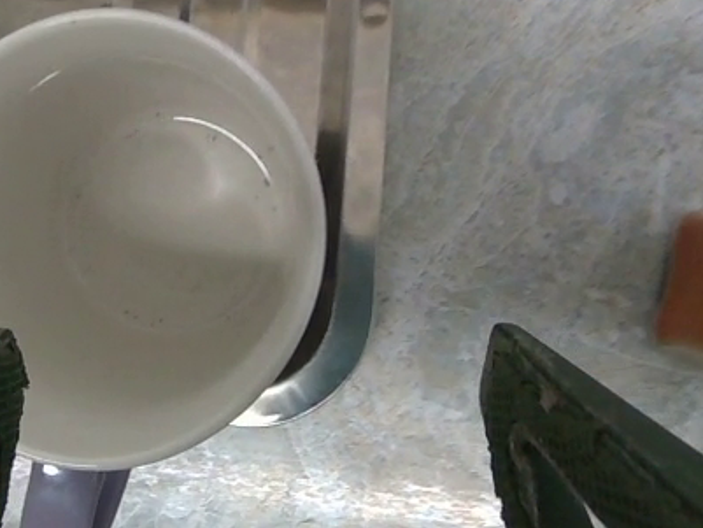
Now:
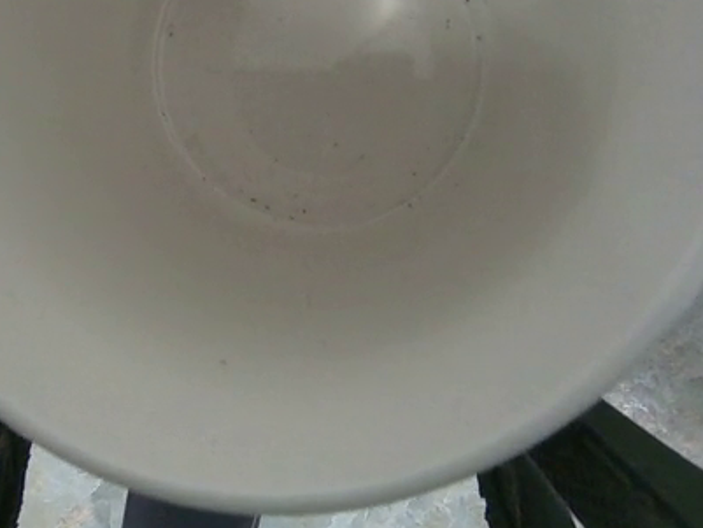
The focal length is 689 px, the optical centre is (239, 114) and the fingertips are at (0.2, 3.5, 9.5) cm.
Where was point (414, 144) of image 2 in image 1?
[232, 278]
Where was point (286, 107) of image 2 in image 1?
[151, 252]
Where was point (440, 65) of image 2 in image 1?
[251, 225]
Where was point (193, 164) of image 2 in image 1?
[88, 288]
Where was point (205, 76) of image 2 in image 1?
[98, 229]
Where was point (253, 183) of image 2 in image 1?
[127, 301]
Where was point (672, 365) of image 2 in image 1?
[396, 427]
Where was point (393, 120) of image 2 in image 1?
[220, 261]
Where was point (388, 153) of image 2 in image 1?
[216, 283]
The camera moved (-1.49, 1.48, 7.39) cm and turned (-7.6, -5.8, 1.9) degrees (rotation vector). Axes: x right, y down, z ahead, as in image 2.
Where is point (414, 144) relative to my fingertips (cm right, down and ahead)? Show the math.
Same point in image 1: (232, 278)
Lens distortion: small
With the camera's turn undone = (232, 278) rotated by (7.6, 5.8, -1.9) degrees = (305, 183)
Parallax in x = 305 - 414 = -109 px
Pixels from centre = 305 - 239 = 66 px
Depth = (focal length * move right - pixels from centre * move ahead) / parallax = (689 * (-1.49) - 66 * 7.39) / (-109) = (-1026.61 - 487.74) / (-109) = -1514.35 / (-109) = 13.9 cm
Right of the camera = (x - centre x) * depth / focal length = (414 - 239) * 13.9 / 689 = 3.5 cm
Down from the camera = (y - centre y) * depth / focal length = (144 - 114) * 13.9 / 689 = 0.6 cm
From the fingertips = (right, down, depth) - fingertips = (3.5, 0.6, 13.9) - (0.2, 3.5, 9.5) = (3.3, -2.9, 4.4) cm
Between the fingers? no
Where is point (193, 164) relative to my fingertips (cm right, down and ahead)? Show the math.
Same point in image 1: (88, 288)
Lens distortion: small, but the parallax is too slight for a reliable depth
Depth by eye ≈ 13.7 cm
Right of the camera = (x - centre x) * depth / focal length = (193 - 239) * 13.7 / 689 = -0.9 cm
Down from the camera = (y - centre y) * depth / focal length = (164 - 114) * 13.7 / 689 = 1.0 cm
From the fingertips = (right, down, depth) - fingertips = (-0.9, 1.0, 13.7) - (0.2, 3.5, 9.5) = (-1.1, -2.5, 4.2) cm
Between the fingers? no
